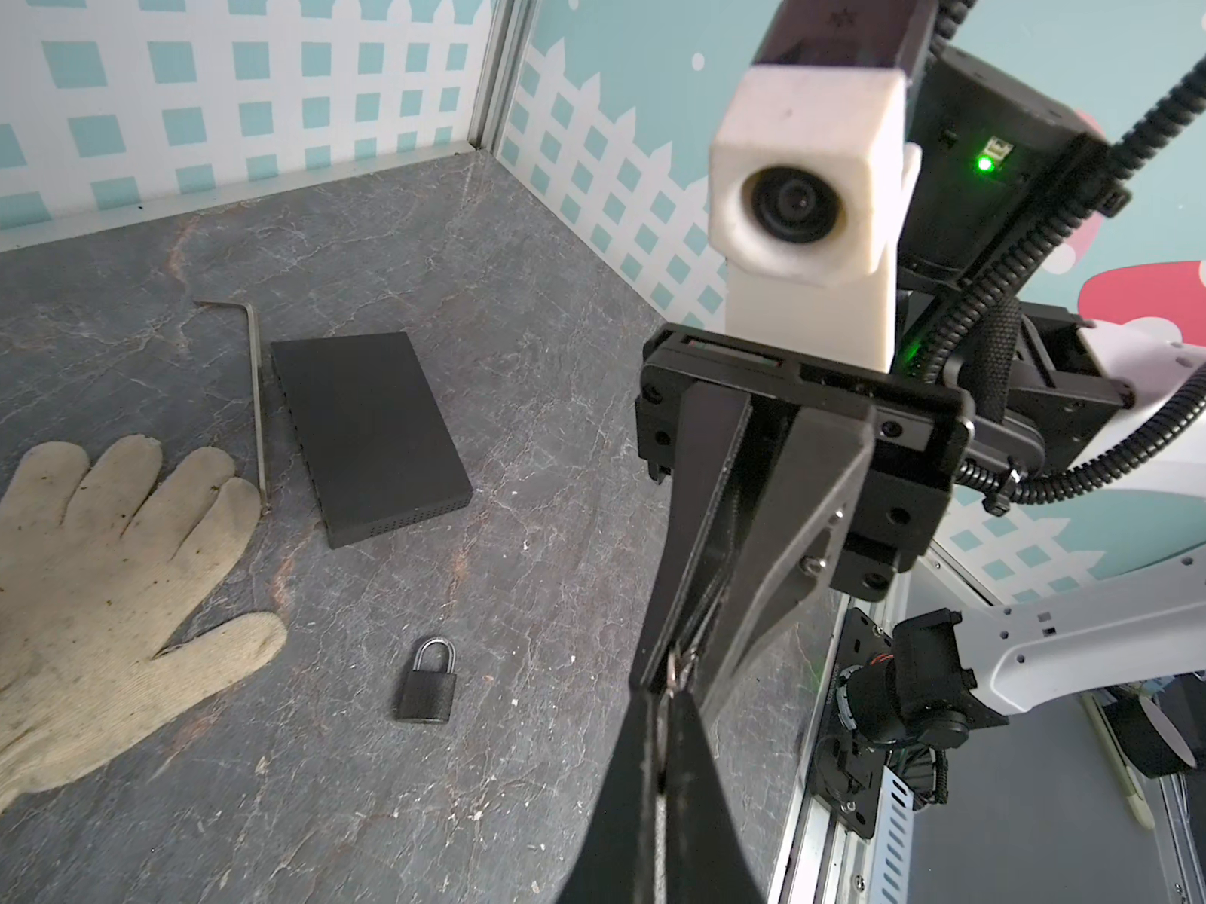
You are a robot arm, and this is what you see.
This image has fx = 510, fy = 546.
Question: Would someone who claims the pale work glove lies right of the image centre be mistaken?
Answer: yes

Question: Suppose a light puff of air blows the pale work glove slightly toward the camera's left. Do the pale work glove and the black padlock end up closer together or further apart?
Answer: further apart

